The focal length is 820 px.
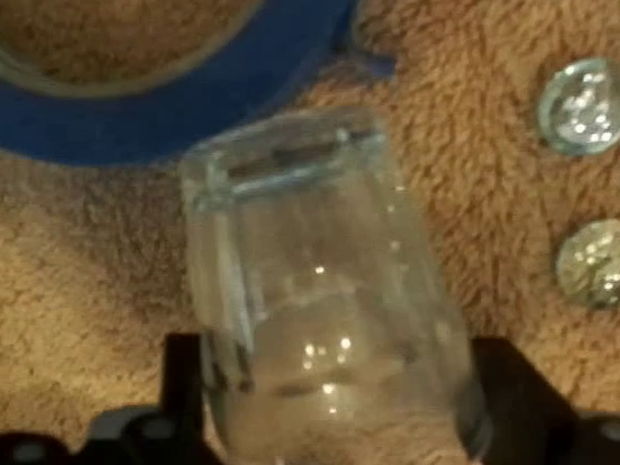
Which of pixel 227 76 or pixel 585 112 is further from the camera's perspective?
pixel 585 112

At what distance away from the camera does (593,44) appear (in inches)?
7.03

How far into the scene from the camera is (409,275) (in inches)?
5.77

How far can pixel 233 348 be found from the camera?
0.141 metres

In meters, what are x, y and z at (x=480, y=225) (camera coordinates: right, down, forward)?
(0.035, -0.001, 0.182)

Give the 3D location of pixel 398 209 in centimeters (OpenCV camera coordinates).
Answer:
(1.5, -0.4, 15.2)

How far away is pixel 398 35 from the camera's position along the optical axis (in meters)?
0.178

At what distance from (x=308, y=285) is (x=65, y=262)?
74 mm

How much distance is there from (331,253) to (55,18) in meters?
0.085

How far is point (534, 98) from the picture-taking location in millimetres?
179

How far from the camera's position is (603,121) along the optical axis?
17.9 centimetres

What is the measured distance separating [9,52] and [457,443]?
12.3 cm

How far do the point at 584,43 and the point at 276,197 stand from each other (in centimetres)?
7.5

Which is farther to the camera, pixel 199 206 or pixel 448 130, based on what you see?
pixel 448 130

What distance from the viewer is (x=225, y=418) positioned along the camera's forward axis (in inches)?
5.54

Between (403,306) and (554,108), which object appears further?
(554,108)

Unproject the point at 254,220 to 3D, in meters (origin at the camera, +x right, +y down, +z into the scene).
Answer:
(-0.010, -0.002, 0.143)

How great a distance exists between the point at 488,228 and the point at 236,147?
0.202ft

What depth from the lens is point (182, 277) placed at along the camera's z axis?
0.619 ft

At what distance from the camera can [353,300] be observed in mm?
141
